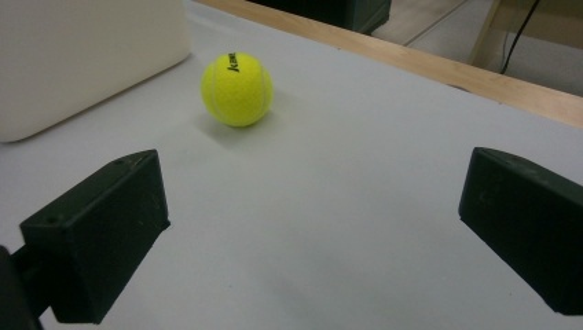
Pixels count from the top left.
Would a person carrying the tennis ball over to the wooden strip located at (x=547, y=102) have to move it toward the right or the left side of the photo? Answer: right
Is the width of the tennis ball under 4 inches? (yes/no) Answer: yes
